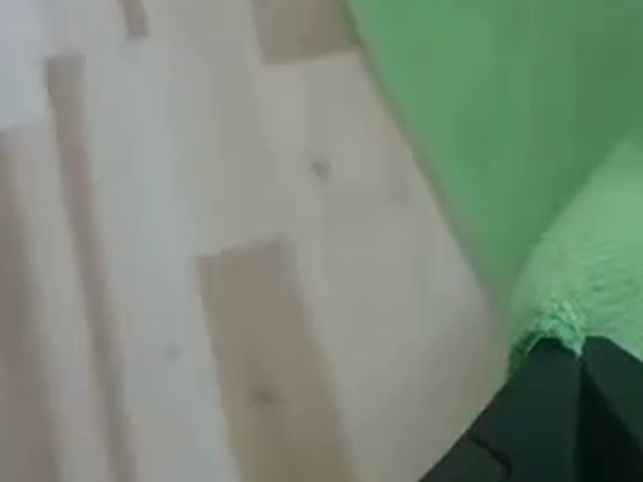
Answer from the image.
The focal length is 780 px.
The range from the camera to point (x=327, y=140) is 32.7 cm.
The range from the camera to point (x=8, y=46) is 35.3 cm.
The range from the camera to point (x=387, y=104) is 32.8 cm.
The range from the camera to point (x=579, y=123) is 30.2 cm.
The range from the camera to point (x=394, y=130) is 32.5 cm.
